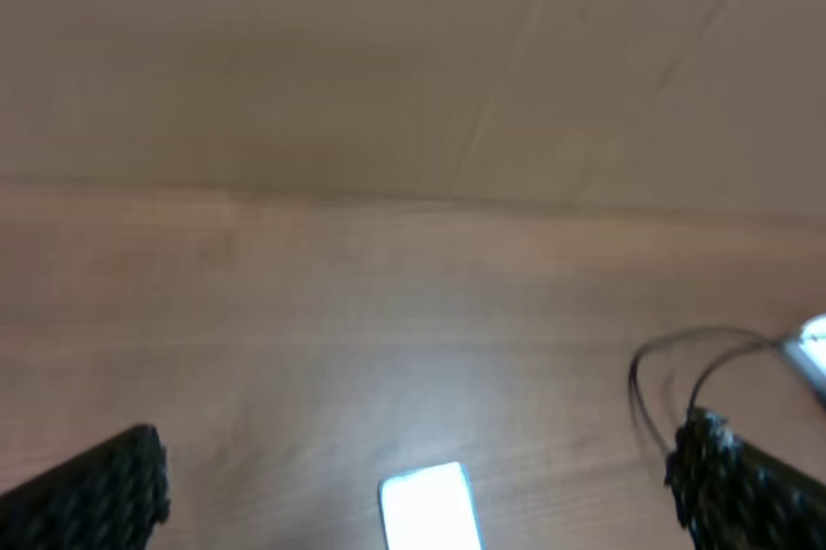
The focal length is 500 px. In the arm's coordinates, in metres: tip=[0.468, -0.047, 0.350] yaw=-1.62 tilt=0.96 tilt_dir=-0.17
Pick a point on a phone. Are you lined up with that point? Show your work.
Phone: at (426, 495)
Going straight down, the gripper lands at: (326, 520)
Offset right in the picture ≈ 0.081 m
Offset up in the picture ≈ 0.020 m
Picture right, in the arm's axes = (cos(yaw), sin(yaw)) = (cos(-1.62), sin(-1.62)) = (-0.049, -0.999)
Picture up, in the arm's axes = (-sin(yaw), cos(yaw)) = (0.999, -0.049)
Move = offset right × picture right + offset up × picture up = 0.081 × (-0.049, -0.999) + 0.020 × (0.999, -0.049) = (0.016, -0.082) m
New position = tip + move = (0.468, -0.047) + (0.016, -0.082) = (0.484, -0.129) m
Length of the move = √(0.016² + (-0.082)²) = 0.084 m
Lined up (within 0.02 m)? 0.084 ≥ 0.02, so no
